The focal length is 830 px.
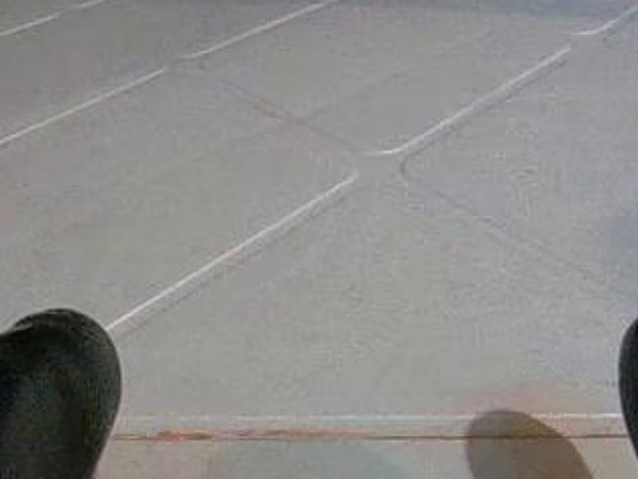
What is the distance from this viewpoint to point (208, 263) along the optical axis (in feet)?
0.64

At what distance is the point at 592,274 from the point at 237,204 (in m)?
0.09

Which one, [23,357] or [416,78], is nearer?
[23,357]

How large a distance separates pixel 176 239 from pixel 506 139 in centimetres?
9.6

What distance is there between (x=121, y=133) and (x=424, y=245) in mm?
118

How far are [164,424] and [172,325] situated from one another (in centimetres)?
3.1

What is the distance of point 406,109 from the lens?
0.26 m

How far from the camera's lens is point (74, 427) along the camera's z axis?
0.294 feet

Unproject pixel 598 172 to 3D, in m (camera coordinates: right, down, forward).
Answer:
(0.071, -0.017, 0.216)

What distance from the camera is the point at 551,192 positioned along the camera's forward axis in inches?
8.23

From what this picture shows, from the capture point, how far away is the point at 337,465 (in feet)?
0.46

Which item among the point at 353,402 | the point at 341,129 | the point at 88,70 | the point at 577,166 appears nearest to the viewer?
the point at 353,402

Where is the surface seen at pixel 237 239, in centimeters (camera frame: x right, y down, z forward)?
(-2.0, 0.0, 20.4)

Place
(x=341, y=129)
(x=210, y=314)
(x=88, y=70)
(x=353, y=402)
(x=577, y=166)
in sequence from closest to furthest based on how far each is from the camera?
(x=353, y=402)
(x=210, y=314)
(x=577, y=166)
(x=341, y=129)
(x=88, y=70)

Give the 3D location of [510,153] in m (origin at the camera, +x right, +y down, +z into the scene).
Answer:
(0.051, -0.023, 0.228)

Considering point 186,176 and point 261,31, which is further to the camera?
point 261,31

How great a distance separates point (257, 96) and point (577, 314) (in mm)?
147

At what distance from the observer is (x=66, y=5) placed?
40.1 cm

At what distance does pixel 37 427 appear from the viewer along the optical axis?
0.260 feet

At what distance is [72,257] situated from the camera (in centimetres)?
20.4

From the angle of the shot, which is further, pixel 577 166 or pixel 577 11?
pixel 577 11

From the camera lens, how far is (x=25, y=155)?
0.26 m

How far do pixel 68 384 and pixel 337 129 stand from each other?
0.17 meters
